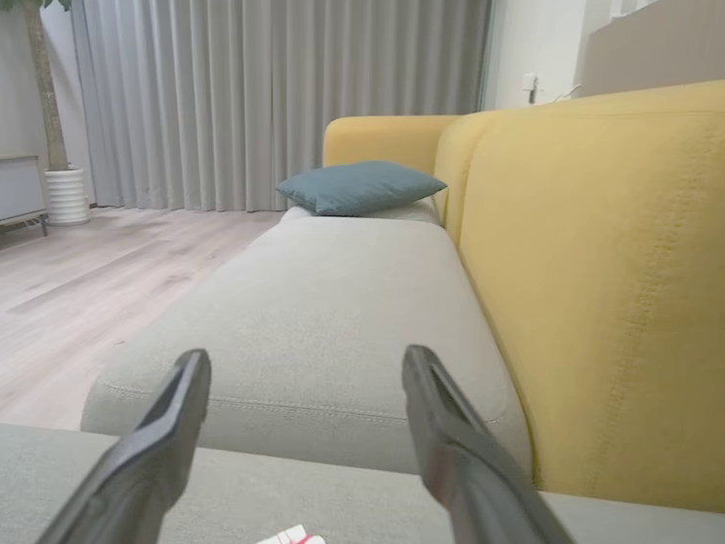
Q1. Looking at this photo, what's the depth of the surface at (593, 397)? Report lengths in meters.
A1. 0.47

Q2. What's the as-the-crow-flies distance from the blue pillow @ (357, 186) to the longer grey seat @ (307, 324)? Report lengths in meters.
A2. 1.03

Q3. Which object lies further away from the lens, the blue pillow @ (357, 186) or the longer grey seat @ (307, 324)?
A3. blue pillow

